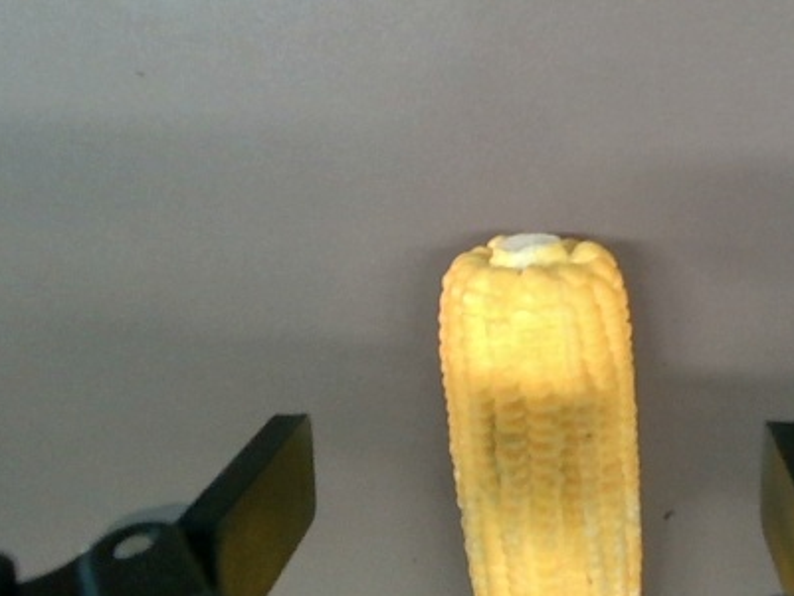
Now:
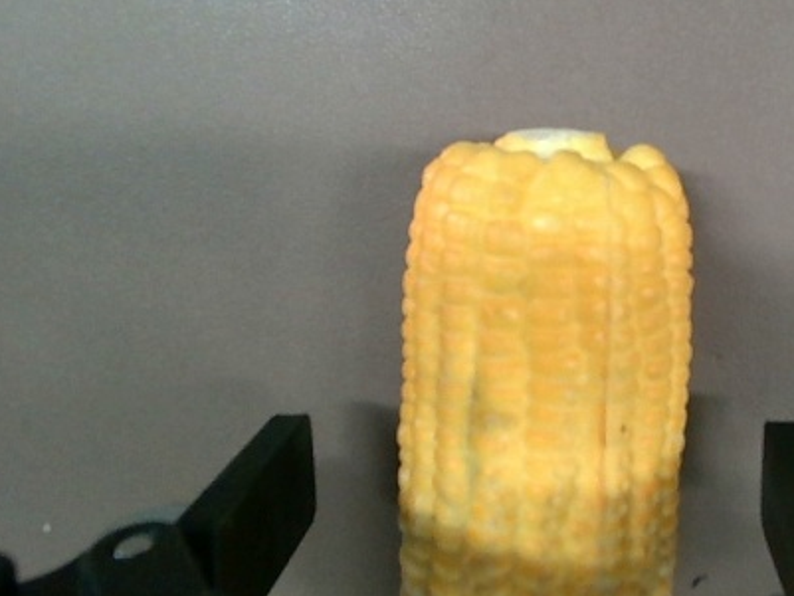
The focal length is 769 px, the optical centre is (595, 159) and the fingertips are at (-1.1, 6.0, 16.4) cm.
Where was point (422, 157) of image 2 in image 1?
[441, 253]
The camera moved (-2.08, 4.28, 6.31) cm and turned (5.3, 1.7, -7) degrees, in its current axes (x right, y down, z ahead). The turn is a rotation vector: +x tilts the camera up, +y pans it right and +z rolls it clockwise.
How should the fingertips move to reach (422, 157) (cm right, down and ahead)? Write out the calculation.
In image 1: (441, 253)
Lens distortion: small
Corrected for the turn = (441, 253) rotated by (-5.3, -1.7, 7) degrees = (400, 305)
Shift in y = 305 - 157 = 148 px
Pixels from centre = 305 - 159 = 146 px
Depth = (focal length * move down - pixels from centre * move ahead) / shift = (769 * 4.28 - 146 * 6.31) / 148 = (3291.32 - 921.26) / 148 = 2370.06 / 148 = 16.0 cm
Right of the camera = (x - centre x) * depth / focal length = (422 - 595) * 16.0 / 769 = -3.6 cm
Down from the camera = (y - centre y) * depth / focal length = (157 - 159) * 16.0 / 769 = 0.0 cm
From the fingertips = (right, down, depth) - fingertips = (-3.6, 0.0, 16.0) - (-1.1, 6.0, 16.4) = (-2.5, -6.0, -0.4) cm
Between the fingers? no
